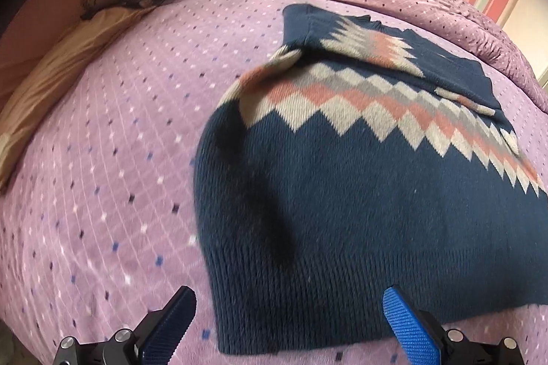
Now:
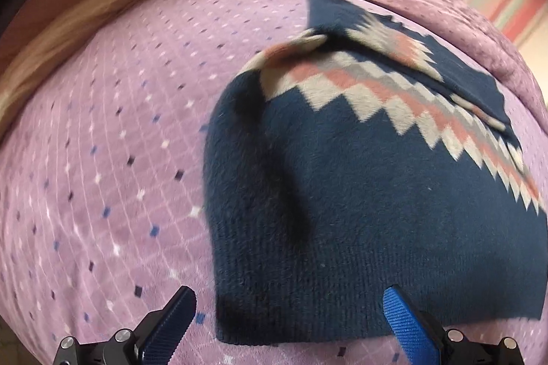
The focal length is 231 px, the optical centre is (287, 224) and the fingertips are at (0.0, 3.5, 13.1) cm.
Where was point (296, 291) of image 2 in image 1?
[285, 305]
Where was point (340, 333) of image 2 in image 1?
[331, 340]
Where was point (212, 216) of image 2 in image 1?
[205, 246]
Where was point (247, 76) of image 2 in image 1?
[226, 107]
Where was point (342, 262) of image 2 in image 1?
[328, 274]
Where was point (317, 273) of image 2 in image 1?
[305, 287]
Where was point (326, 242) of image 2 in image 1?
[312, 258]
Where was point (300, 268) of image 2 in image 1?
[287, 284]
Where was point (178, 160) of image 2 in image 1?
[173, 194]
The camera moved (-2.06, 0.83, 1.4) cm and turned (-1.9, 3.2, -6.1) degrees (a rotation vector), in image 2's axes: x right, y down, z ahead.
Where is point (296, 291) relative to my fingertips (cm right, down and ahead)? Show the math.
Match in image 1: (285, 305)
Lens distortion: small
With the camera's turn undone = (285, 305) rotated by (1.9, -3.2, 6.1) degrees = (264, 295)
Parallax in x = 264 − 296 = -32 px
Pixels from centre = 264 − 287 = -23 px
Depth = (focal length × move right − pixels from centre × move ahead) / parallax = (231 × (-2.06) − (-23) × 1.4) / (-32) = (-475.86 − (-32.2)) / (-32) = -443.66 / (-32) = 13.9 cm
Right of the camera ≈ 0.5 cm
Down from the camera ≈ 4.2 cm
Offset = (right, down, depth) − fingertips = (0.5, 4.2, 13.9) − (0.0, 3.5, 13.1) = (0.5, 0.7, 0.8) cm
Between the fingers? maybe
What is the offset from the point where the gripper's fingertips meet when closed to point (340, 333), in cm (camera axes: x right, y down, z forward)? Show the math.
Match in image 1: (331, 340)
Lens distortion: large, but it mostly cancels out here
With the camera's turn undone = (331, 340) rotated by (1.9, -3.2, 6.1) degrees = (305, 333)
Parallax in x = 305 − 340 = -35 px
Pixels from centre = 305 − 287 = 18 px
Depth = (focal length × move right − pixels from centre × move ahead) / parallax = (231 × (-2.06) − 18 × 1.4) / (-35) = (-475.86 − 25.2) / (-35) = -501.06 / (-35) = 14.3 cm
Right of the camera ≈ 3.6 cm
Down from the camera ≈ 7.5 cm
Offset = (right, down, depth) − fingertips = (3.6, 7.5, 14.3) − (0.0, 3.5, 13.1) = (3.6, 4.0, 1.2) cm
Between the fingers? no
